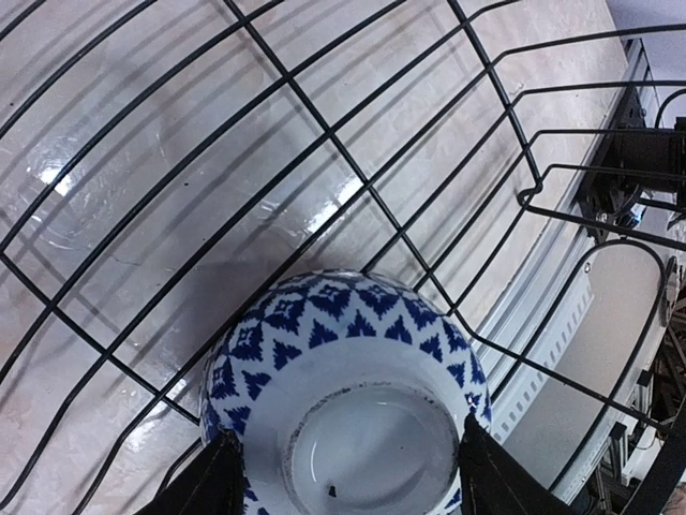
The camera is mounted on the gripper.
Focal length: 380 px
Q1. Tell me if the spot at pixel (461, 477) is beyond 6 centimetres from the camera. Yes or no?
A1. Yes

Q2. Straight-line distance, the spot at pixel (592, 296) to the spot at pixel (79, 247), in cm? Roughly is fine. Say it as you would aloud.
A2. Forty centimetres

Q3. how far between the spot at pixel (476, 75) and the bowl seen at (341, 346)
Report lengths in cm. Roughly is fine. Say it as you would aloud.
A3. Eighteen centimetres

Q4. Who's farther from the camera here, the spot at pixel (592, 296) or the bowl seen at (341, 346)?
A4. The spot at pixel (592, 296)

